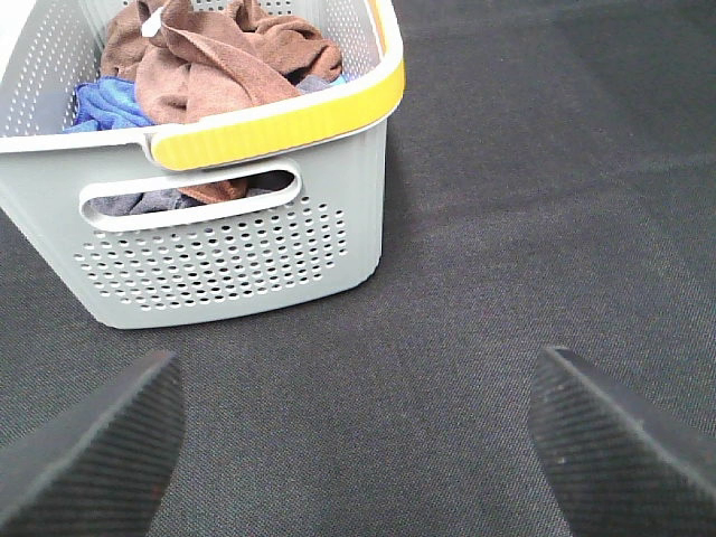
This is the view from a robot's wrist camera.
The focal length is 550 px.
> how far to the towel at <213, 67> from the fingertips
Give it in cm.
35.8
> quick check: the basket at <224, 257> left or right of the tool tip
left
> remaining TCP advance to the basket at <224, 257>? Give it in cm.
22.5
